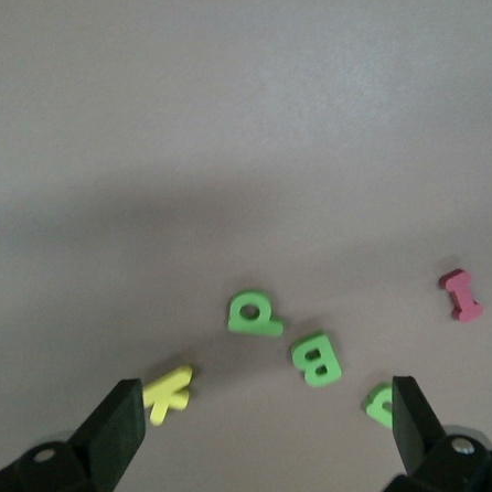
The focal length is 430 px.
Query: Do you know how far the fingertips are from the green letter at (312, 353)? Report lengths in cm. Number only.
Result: 10.0
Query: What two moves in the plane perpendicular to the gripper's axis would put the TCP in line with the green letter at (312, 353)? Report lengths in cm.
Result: 2.1 to the right, 2.7 down
